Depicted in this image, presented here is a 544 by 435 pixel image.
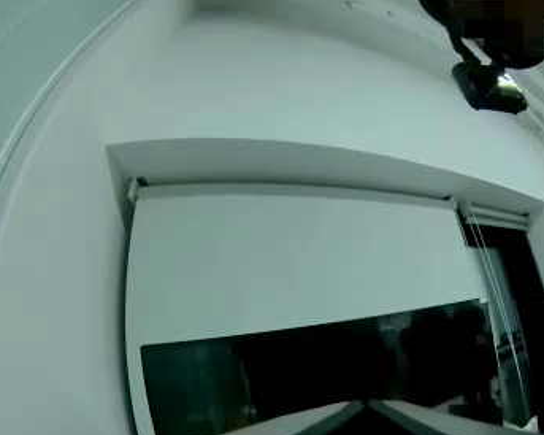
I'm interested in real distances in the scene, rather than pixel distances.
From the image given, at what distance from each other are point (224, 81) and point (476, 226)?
131.4 centimetres

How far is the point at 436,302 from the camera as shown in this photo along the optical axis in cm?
65.7

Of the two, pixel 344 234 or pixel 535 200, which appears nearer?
pixel 344 234

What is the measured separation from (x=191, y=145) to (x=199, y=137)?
1.33 inches

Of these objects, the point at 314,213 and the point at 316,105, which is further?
the point at 316,105

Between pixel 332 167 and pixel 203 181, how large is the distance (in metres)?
0.423

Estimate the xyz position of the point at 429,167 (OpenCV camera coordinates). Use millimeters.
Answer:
(570, -224, 800)

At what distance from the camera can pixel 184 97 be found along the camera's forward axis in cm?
82.4

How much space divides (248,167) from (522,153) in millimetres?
1843

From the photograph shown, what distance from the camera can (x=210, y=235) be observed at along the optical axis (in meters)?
0.725

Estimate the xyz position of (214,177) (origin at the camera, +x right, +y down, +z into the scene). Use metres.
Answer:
(-0.185, -0.132, 0.833)

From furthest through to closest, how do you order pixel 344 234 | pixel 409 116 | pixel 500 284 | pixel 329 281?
pixel 500 284 → pixel 409 116 → pixel 344 234 → pixel 329 281

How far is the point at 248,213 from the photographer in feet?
2.541

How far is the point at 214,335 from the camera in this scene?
580mm

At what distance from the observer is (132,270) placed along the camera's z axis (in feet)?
2.157

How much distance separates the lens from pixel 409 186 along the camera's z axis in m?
0.891

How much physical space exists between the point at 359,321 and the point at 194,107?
79.0 cm

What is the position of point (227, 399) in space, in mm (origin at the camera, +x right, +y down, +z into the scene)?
(-72, 220, 257)

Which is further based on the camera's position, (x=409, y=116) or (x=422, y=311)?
(x=409, y=116)

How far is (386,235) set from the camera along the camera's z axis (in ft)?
2.554

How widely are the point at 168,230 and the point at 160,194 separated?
13.6 cm

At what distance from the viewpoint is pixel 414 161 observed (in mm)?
791

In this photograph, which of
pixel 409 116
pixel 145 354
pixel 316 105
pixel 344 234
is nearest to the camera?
pixel 145 354
